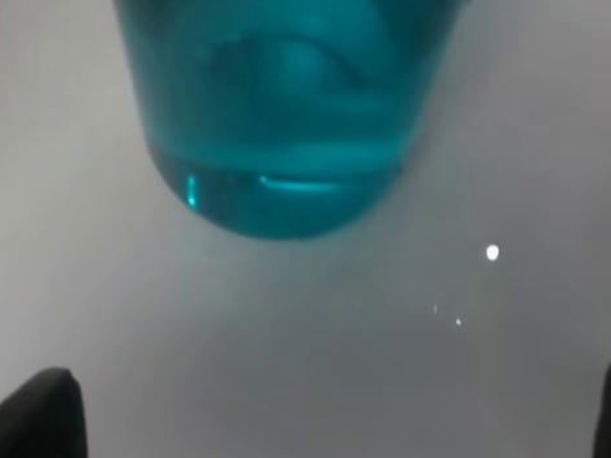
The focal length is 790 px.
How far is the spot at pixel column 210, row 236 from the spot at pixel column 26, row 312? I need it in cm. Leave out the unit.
4
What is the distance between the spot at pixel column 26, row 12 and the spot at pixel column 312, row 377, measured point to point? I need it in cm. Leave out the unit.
12
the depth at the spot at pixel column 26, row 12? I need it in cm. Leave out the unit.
20
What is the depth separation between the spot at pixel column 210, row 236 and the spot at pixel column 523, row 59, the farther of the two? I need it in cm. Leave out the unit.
4
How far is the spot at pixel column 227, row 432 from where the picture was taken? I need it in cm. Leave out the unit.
16
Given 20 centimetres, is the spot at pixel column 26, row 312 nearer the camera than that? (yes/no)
yes
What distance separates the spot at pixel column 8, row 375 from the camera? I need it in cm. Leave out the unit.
16
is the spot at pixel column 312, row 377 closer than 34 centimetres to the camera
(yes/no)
yes
